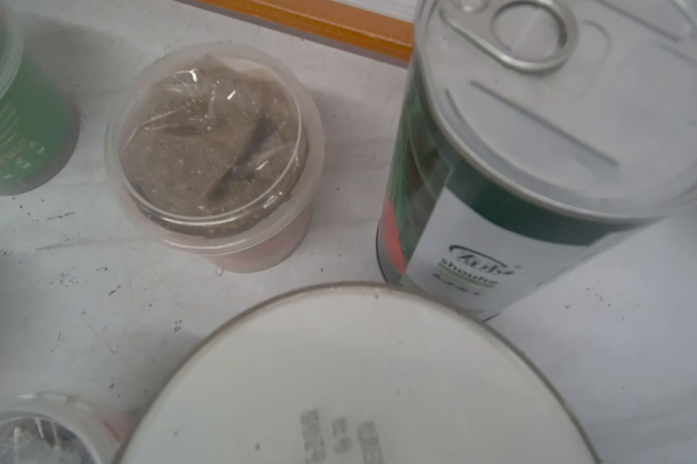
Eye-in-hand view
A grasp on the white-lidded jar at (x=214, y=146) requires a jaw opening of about 82 millimeters.
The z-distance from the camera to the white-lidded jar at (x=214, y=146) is 152 millimeters.
